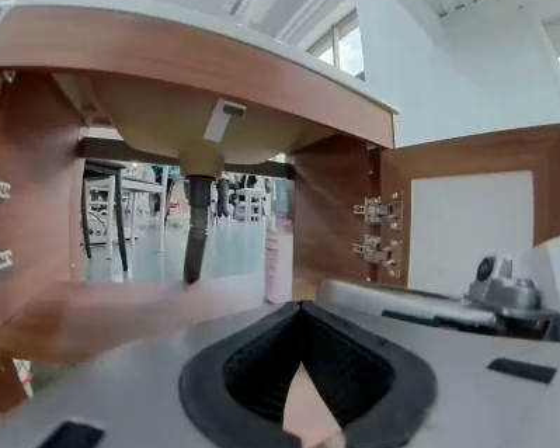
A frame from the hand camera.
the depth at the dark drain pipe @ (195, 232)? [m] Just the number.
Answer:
0.354
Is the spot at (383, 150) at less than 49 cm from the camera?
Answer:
Yes.
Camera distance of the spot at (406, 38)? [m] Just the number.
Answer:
1.855
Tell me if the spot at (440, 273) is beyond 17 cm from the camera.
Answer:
Yes.
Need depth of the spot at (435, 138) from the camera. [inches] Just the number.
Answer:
71.3
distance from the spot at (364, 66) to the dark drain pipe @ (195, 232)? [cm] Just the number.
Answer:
348.2
